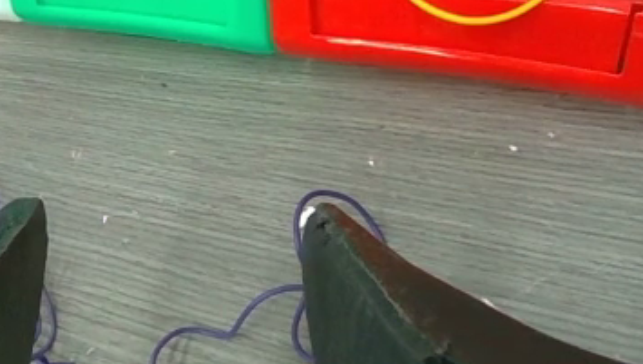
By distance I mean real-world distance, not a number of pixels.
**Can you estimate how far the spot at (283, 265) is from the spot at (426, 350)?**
18.8cm.

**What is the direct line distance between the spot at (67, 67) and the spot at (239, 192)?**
10.7cm.

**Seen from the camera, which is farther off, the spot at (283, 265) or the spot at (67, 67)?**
The spot at (67, 67).

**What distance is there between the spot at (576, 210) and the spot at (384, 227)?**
5.7cm.

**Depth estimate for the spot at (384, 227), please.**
26.3cm.

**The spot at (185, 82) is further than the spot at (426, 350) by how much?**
22.4cm.

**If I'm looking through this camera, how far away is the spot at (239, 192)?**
28.3cm.

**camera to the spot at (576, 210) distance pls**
24.8cm.

